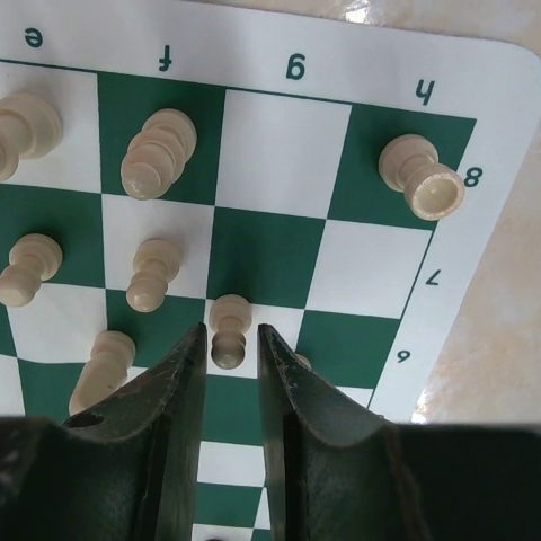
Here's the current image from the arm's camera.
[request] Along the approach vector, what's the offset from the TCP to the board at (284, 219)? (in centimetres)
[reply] Close to 2.8 centimetres.
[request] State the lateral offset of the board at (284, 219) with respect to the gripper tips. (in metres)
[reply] Something like 0.017 metres right.
